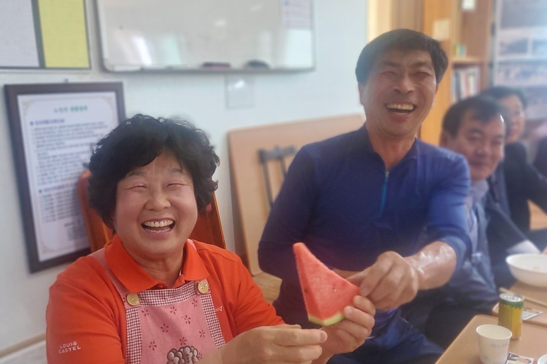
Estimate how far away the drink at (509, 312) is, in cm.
127.4
